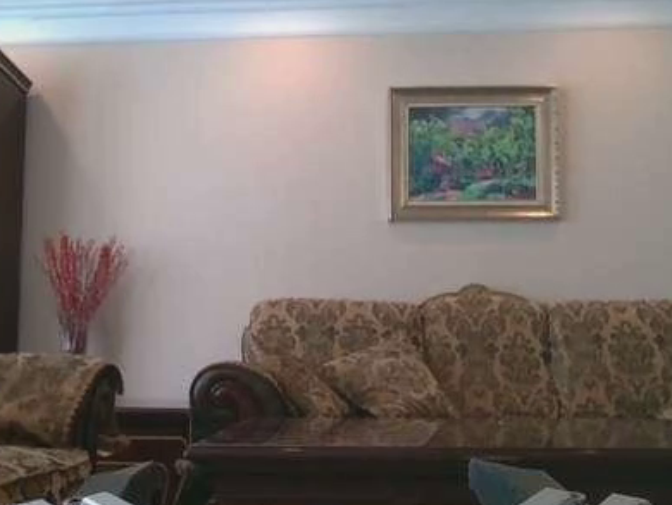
- Is it the spot at (395,455) or the spot at (81,42) that's farther from the camera?
[1] the spot at (81,42)
[2] the spot at (395,455)
- 1
- In terms of depth, which comes first from the camera: the sofa seen at (502,352) or the table seen at (450,455)?
[1] the sofa
[2] the table
- 2
- which one closer to camera, the spot at (276,47) or the spot at (619,367)?
[1] the spot at (619,367)
[2] the spot at (276,47)
- 1
- The spot at (264,392) is how far from the camera?
[1] 2.3 meters
[2] 1.5 meters
[3] 1.0 meters
[4] 0.7 meters
- 1
- How far is the spot at (410,230) from me, looking through this camera?
[1] 3.3 meters
[2] 5.2 meters
- 1
- the depth at the spot at (209,412)?
[1] 2.2 meters
[2] 4.4 meters
- 1
